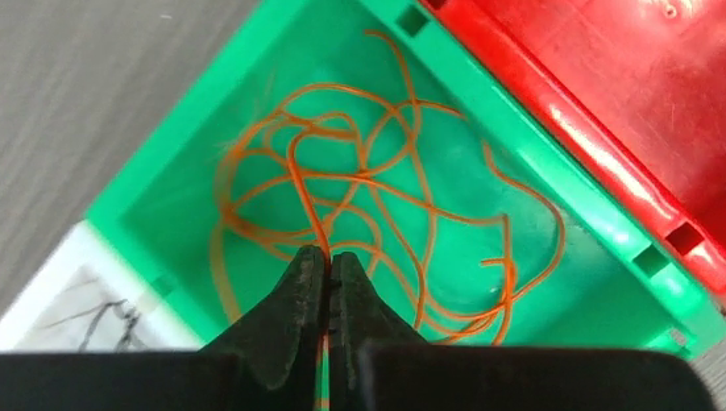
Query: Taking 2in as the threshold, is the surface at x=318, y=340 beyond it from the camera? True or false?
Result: True
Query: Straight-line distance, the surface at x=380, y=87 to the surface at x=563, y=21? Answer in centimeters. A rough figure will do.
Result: 7cm
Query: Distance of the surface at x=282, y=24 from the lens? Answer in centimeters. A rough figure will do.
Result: 16cm
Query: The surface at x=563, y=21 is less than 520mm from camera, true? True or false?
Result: True
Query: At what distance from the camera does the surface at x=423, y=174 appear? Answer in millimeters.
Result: 232mm
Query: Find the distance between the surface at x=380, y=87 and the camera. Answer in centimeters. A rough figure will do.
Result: 23cm
